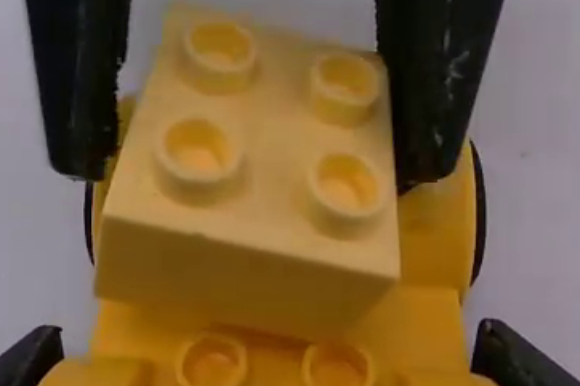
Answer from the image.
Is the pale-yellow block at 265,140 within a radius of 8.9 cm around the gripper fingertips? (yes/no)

yes

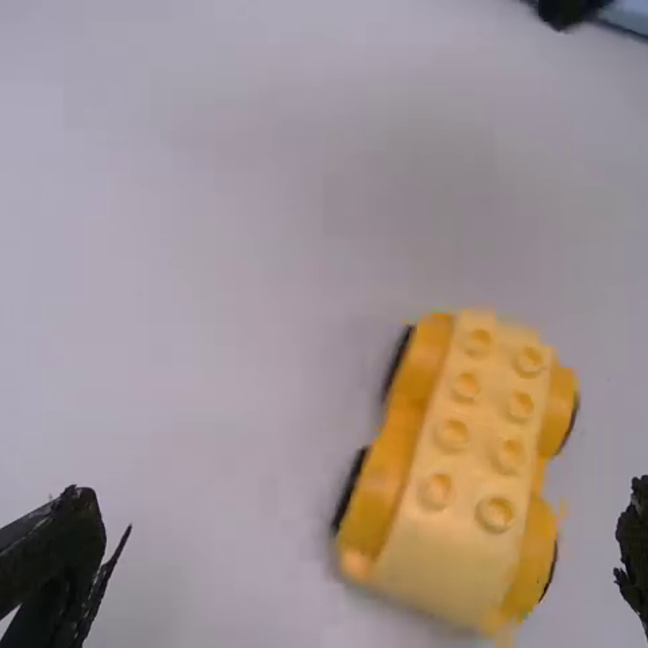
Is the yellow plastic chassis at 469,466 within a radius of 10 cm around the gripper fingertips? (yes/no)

yes

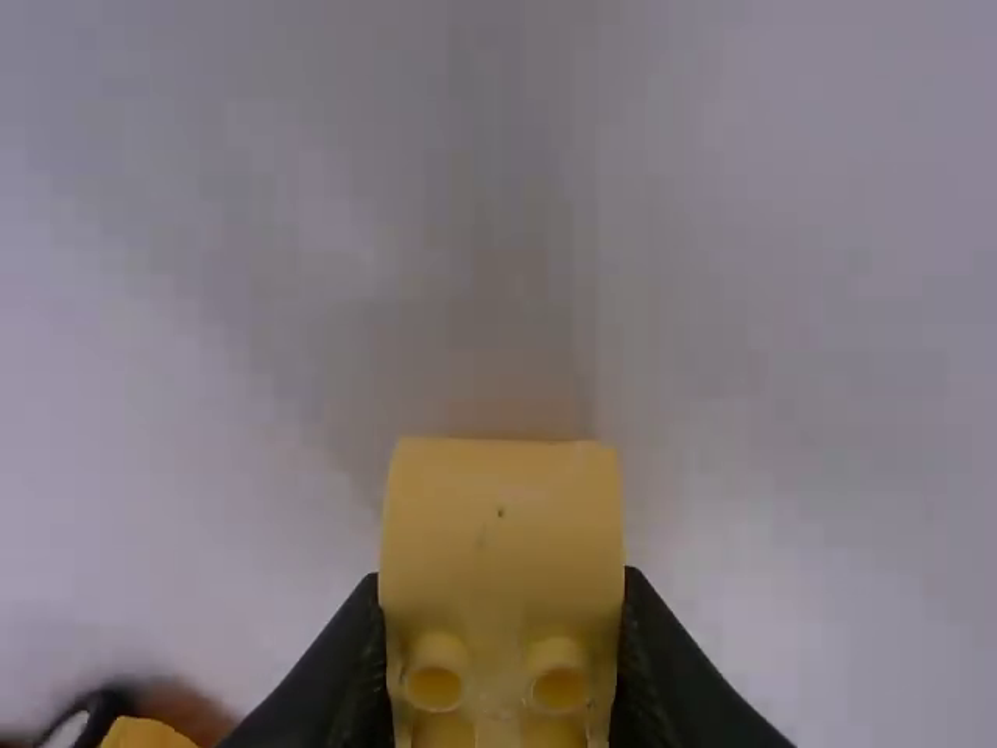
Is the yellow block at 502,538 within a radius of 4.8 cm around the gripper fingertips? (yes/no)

yes

